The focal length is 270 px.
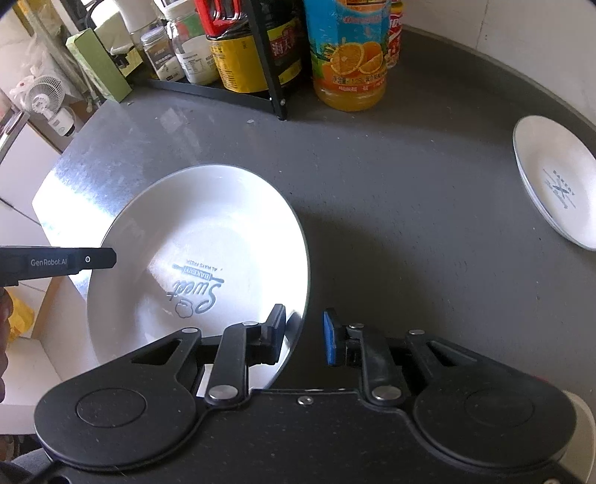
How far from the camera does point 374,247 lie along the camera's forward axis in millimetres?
228

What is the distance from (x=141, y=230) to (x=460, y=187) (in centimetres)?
29.5

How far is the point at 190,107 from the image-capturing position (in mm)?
332

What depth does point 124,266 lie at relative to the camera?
0.636ft

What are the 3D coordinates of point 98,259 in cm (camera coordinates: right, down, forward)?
(-16.2, 1.4, 17.3)

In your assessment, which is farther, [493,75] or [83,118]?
[83,118]

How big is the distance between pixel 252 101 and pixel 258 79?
0.033m

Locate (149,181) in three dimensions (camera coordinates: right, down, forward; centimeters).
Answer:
(-18.7, -7.3, 29.0)

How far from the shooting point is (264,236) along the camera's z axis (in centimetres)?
18.8

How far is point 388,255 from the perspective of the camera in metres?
0.224

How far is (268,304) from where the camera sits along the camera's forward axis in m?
0.177

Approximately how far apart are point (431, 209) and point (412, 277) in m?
0.068

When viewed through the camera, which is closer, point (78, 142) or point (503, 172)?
point (503, 172)

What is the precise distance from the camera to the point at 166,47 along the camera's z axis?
0.974ft

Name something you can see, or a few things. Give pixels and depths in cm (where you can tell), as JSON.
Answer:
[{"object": "orange juice bottle", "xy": [348, 51], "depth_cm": 20.9}, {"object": "smaller white plate", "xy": [555, 178]}]

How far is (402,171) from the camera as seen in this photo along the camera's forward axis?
25.2 centimetres

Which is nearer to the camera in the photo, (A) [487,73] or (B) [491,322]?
(B) [491,322]

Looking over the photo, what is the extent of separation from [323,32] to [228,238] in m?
0.201
